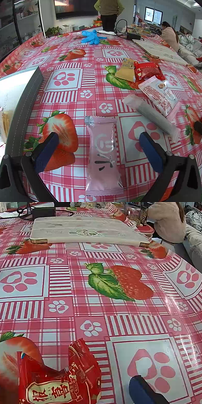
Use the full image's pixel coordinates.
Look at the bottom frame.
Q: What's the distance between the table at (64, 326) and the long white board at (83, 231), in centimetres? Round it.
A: approx. 23cm
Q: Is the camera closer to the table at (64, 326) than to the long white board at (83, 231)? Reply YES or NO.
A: YES
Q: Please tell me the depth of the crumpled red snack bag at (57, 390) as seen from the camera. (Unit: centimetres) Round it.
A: approx. 8cm
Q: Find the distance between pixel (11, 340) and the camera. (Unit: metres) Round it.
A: approx. 0.12m
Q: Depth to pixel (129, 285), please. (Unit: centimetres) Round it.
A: approx. 20cm
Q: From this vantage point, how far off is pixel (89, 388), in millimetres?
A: approx. 85mm
